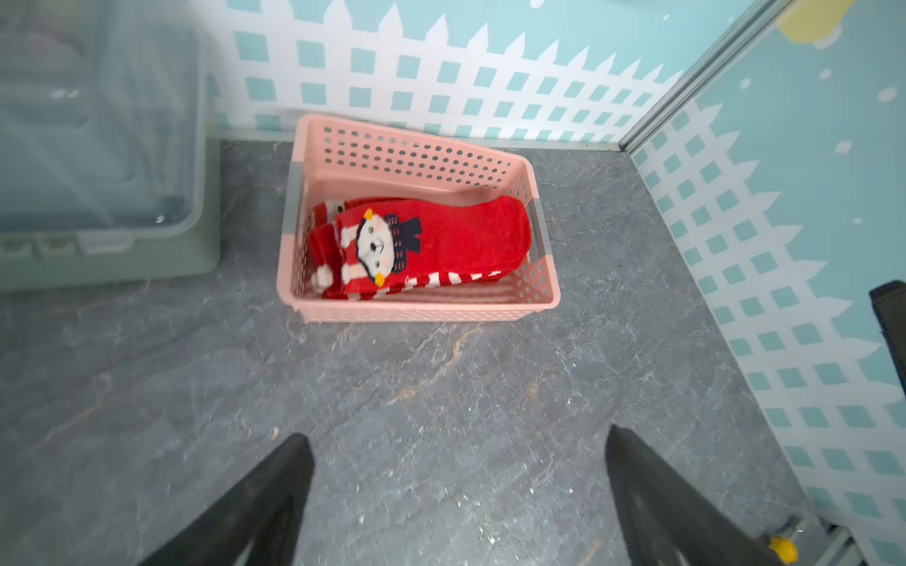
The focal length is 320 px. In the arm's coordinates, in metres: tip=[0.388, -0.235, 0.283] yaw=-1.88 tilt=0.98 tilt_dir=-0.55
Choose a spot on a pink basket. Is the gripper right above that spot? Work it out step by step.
Pink basket: at (354, 160)
Where the gripper would land: (369, 449)
Error right in the picture ≈ -0.058 m
Error up in the picture ≈ 0.311 m
Picture right, in the arm's axes = (cos(yaw), sin(yaw)) = (cos(-1.88), sin(-1.88)) = (-0.304, -0.953)
Picture up, in the arm's axes = (-sin(yaw), cos(yaw)) = (0.953, -0.304)
Move = error right * picture right + error up * picture up = -0.058 * (-0.304, -0.953) + 0.311 * (0.953, -0.304) = (0.314, -0.039) m
New position = tip + move = (0.388, -0.235) + (0.314, -0.039) = (0.702, -0.274) m
Distance to move = sqrt(0.314^2 + (-0.039)^2) = 0.316 m
Lined up (within 0.02 m)? 0.316 >= 0.02, so no
